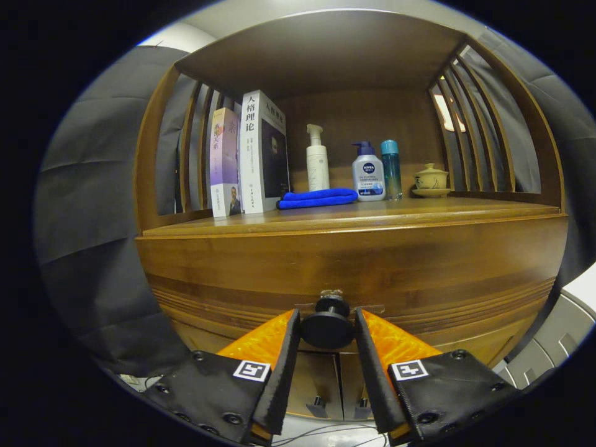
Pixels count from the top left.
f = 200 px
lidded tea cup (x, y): <431, 179>
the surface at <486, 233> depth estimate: 4.4 in
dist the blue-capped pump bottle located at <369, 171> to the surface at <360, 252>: 10.7 in
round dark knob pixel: <328, 328>
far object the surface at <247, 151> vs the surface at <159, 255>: the surface at <247, 151>
